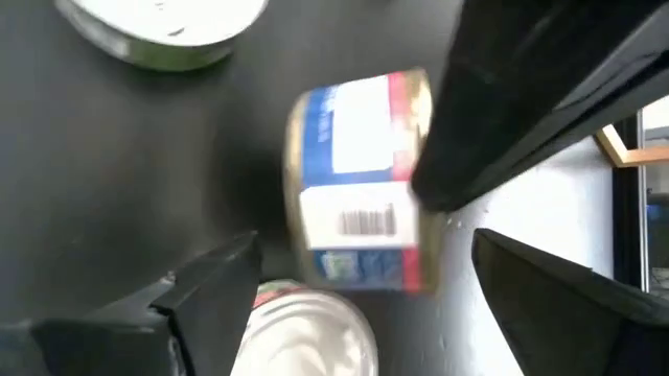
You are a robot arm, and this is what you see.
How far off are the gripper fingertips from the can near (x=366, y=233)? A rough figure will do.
0.01 m.

